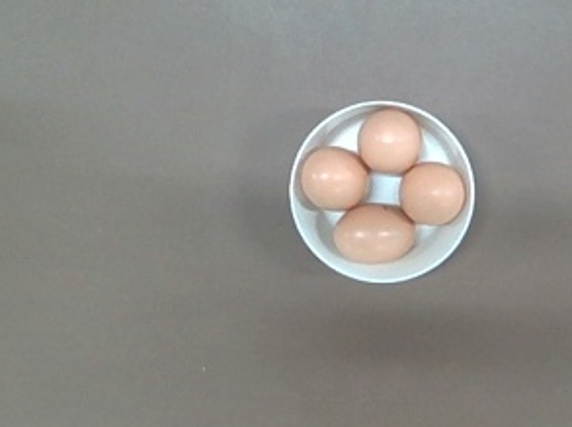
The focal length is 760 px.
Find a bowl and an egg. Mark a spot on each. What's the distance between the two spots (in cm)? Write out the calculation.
Bowl: pixel (340, 127), depth ~ 50.2 cm
Egg: pixel (375, 234), depth ~ 49.1 cm
Difference in the image plane ~ 7.5 cm
Depth difference = 50.2 - 49.1 = 1.1 cm
Straight-line distance = sqrt(difference in the image plane**2 + depth difference**2) = sqrt(7.5**2 + 1.1**2) = 7.6 cm
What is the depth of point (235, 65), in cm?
52.2
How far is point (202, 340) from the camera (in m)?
0.564
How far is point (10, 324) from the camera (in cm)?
56.8
